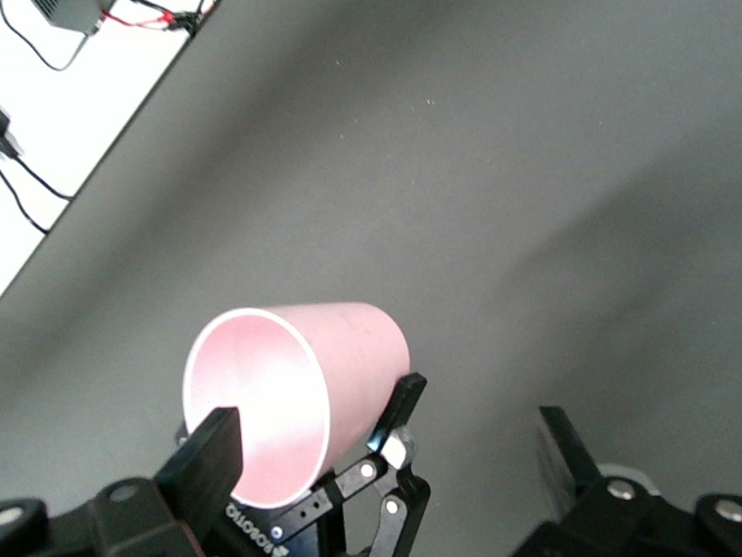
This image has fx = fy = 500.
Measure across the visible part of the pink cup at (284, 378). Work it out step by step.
Physical span ≈ 8.2 cm
Edge pixels: (222, 314), (350, 447)
Span in pixels = √((350 - 222)² + (447 - 314)²) = 185 px
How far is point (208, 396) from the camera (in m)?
0.23
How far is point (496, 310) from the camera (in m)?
0.51
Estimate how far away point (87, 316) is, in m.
0.69
